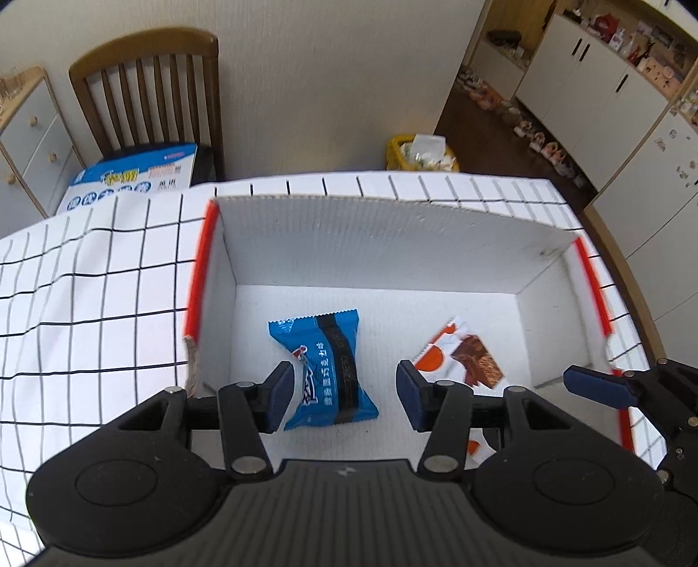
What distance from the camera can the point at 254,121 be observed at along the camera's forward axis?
0.893 metres

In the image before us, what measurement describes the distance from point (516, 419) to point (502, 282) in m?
0.233

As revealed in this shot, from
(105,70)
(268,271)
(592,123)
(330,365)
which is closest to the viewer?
(330,365)

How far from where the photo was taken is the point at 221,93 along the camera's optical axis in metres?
0.765

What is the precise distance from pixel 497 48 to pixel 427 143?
70.22 inches

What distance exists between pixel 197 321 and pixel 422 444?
0.608 ft

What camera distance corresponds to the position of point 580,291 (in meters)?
0.210

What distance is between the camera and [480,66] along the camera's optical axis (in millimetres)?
2044

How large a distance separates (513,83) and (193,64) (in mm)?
2237

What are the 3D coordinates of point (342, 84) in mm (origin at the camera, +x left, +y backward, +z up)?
(7, -863, 635)

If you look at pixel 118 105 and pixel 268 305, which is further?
pixel 118 105

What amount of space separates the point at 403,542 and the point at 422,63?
113.4cm

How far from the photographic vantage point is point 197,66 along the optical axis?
0.595 meters

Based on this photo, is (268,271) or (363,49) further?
(363,49)

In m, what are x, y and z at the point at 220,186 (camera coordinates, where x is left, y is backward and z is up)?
(0.130, -0.312, 0.110)

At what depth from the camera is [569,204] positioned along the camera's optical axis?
5.292ft

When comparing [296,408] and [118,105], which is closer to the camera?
[296,408]

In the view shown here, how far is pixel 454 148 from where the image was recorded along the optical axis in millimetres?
1653

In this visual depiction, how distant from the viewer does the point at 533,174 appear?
168.2 cm

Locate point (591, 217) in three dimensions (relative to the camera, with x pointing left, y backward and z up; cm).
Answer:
(-151.2, -154.6, 44.8)

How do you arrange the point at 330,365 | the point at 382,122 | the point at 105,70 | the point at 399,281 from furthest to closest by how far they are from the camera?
the point at 382,122
the point at 105,70
the point at 399,281
the point at 330,365

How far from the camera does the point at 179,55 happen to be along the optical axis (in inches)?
22.31

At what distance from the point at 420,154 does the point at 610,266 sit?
136.1cm
